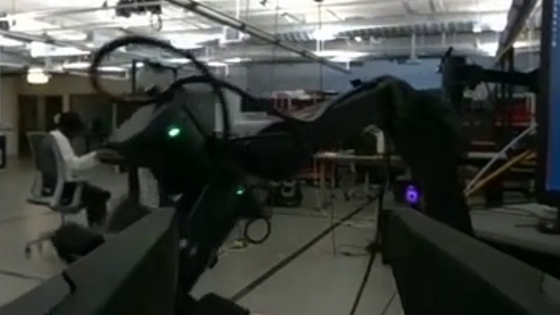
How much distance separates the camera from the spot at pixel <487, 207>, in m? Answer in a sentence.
Relative to the camera, the spot at pixel <487, 207> sits at a depth of 1.365 m.
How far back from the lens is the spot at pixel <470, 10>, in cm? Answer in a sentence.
The distance from the camera to the spot at pixel <470, 10> is 563.2 cm.
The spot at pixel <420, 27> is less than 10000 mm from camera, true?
yes
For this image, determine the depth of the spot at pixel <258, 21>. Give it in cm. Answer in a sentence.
Looking through the camera, the spot at pixel <258, 21> is about 536.5 cm away.
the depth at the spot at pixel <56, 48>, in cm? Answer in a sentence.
The camera sees the spot at pixel <56, 48> at a depth of 514.2 cm.
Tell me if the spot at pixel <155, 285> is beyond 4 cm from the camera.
yes
